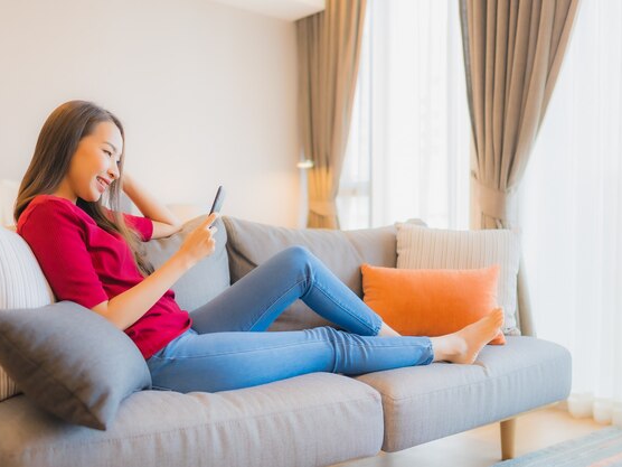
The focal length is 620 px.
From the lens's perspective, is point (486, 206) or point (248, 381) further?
point (486, 206)

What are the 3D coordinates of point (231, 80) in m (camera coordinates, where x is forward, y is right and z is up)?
(4.50, -0.58, 1.12)

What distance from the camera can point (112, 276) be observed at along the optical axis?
160 centimetres

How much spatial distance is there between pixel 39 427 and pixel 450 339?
1240 millimetres

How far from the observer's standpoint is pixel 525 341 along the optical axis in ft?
7.36

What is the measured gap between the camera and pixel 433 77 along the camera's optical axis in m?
3.64

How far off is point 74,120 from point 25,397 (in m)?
0.72

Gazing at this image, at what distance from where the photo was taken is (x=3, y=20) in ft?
11.8

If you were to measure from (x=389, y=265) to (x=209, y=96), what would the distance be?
2.39 meters

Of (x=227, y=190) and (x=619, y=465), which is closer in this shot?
(x=619, y=465)

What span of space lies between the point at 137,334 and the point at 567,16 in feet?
7.66

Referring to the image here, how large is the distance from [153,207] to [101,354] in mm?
957

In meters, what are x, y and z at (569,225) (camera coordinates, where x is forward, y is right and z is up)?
(2.91, 1.21, 0.04)

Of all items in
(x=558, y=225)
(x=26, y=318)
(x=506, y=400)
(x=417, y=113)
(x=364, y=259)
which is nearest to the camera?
(x=26, y=318)

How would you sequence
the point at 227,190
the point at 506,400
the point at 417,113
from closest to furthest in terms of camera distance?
the point at 506,400 → the point at 417,113 → the point at 227,190

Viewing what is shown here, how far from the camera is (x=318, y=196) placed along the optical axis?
14.9 feet

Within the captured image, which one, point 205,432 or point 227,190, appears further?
point 227,190

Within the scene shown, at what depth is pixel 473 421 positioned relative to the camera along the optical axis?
73.8 inches

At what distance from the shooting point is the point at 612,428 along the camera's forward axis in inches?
103

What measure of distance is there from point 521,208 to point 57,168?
2.23 m

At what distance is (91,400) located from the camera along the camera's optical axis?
1.15m

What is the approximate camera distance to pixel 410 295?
226cm

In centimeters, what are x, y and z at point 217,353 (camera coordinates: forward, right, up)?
(158, -24, -31)
